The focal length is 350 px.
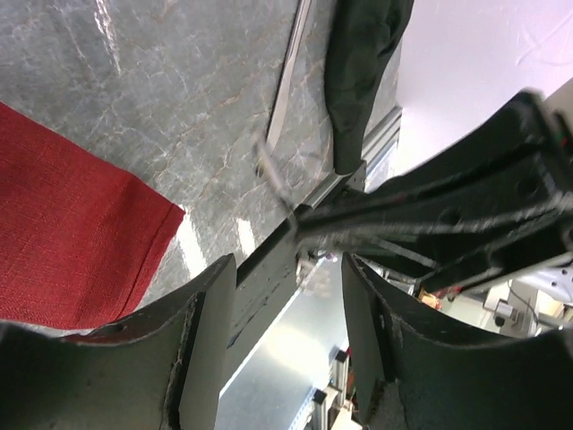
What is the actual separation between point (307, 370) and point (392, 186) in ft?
2.012

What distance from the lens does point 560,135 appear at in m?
0.148

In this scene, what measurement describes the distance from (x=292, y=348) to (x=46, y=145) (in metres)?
0.507

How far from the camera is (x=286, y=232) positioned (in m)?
0.442

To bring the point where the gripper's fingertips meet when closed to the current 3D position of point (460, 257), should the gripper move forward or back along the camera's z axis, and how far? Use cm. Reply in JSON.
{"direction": "forward", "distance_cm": 3.0}

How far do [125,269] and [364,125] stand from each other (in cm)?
41.2

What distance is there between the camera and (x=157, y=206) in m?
0.209

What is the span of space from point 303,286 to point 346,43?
33.6 centimetres

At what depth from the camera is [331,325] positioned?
0.755m

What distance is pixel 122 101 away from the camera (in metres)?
0.205

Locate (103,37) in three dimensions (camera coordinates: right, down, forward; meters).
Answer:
(-0.100, -0.095, 0.185)

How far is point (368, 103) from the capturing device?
478mm

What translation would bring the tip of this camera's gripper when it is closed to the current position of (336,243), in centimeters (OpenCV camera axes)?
(2.6, -0.4, 4.3)

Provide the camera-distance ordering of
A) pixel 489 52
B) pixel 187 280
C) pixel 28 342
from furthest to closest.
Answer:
pixel 489 52, pixel 187 280, pixel 28 342

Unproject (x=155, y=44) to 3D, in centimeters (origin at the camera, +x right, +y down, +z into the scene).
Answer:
(-8.3, -10.5, 21.2)

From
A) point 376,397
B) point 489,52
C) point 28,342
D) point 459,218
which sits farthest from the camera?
point 489,52

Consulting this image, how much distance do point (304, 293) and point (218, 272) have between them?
449 mm

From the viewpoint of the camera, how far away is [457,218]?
0.157m

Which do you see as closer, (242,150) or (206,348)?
(206,348)

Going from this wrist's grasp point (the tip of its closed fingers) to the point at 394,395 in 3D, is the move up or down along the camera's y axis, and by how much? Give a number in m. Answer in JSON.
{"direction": "down", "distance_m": 0.019}

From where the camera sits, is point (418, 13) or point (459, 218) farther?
point (418, 13)

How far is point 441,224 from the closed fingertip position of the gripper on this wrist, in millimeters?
73

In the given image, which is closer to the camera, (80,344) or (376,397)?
(80,344)

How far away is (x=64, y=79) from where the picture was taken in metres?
0.175

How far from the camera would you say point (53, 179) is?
6.15 inches

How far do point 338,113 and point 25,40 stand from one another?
331 mm

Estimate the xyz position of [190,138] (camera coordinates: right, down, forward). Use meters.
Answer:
(-0.075, -0.057, 0.258)
